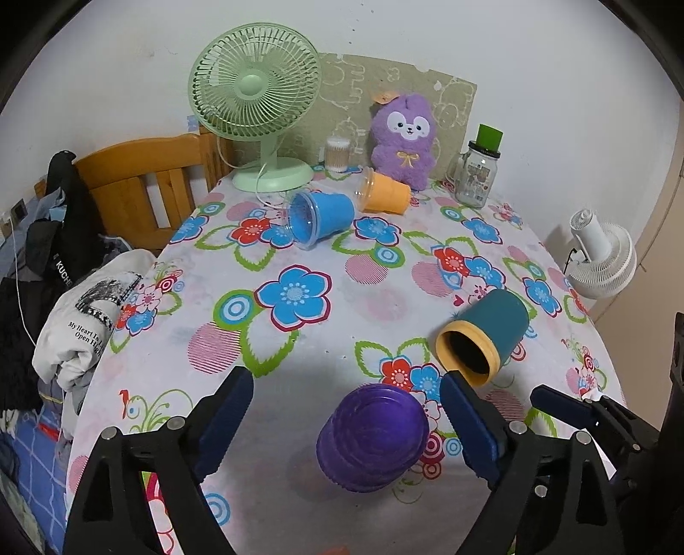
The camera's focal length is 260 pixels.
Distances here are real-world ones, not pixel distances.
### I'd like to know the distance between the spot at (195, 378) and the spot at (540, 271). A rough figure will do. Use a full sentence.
The 3D distance between the spot at (195, 378) and the spot at (540, 271) comes to 537 mm.

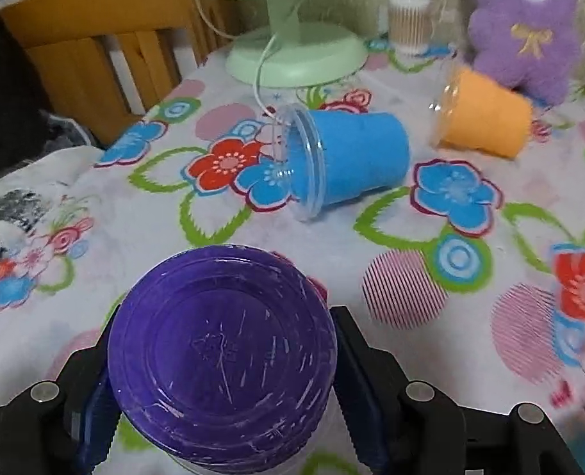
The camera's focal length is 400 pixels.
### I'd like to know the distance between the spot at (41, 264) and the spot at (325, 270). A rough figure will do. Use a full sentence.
The 3D distance between the spot at (41, 264) and the spot at (325, 270) comes to 220 mm.

